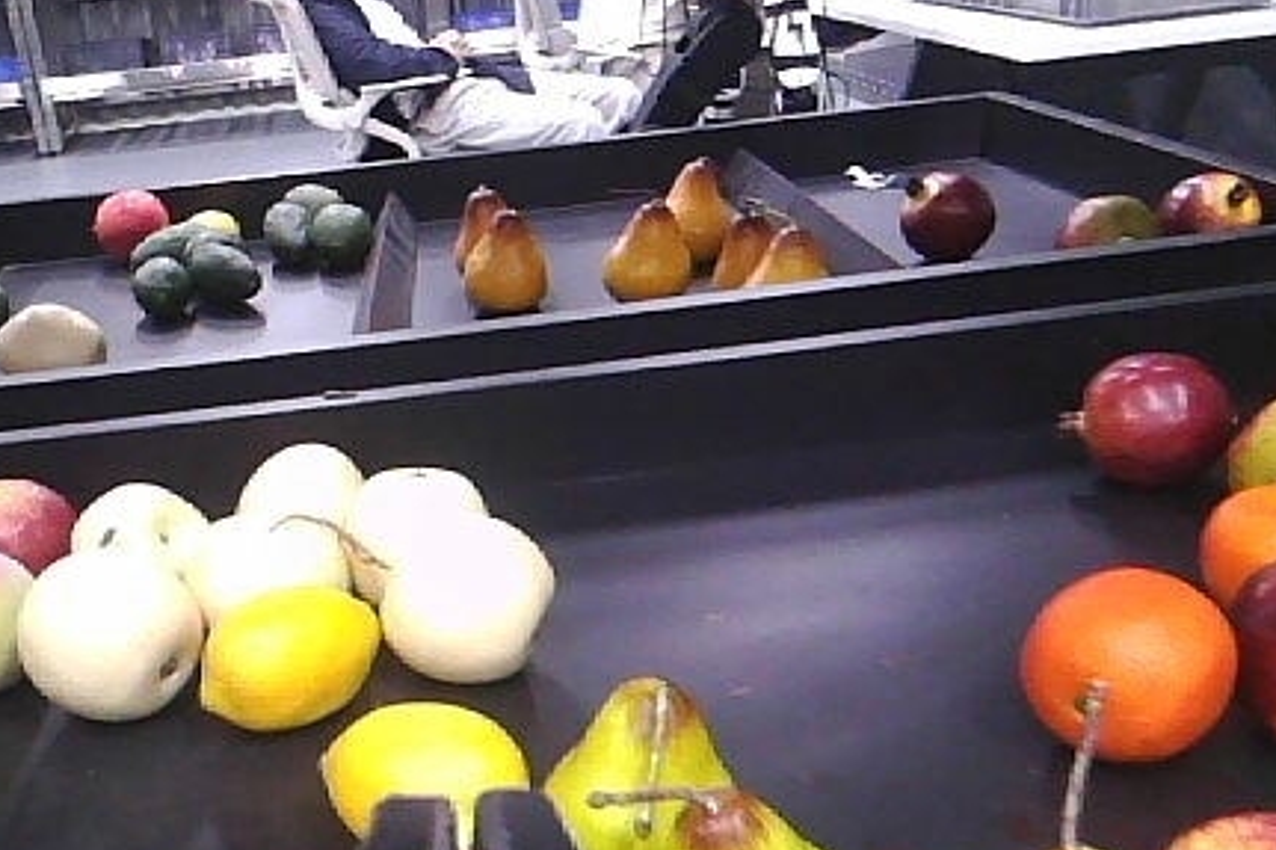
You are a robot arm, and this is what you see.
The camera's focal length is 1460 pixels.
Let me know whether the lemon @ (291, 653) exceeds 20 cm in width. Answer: no
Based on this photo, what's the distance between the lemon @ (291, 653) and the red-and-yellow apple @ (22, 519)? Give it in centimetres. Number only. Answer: 22.8
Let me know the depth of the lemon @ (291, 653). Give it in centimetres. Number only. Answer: 66.0
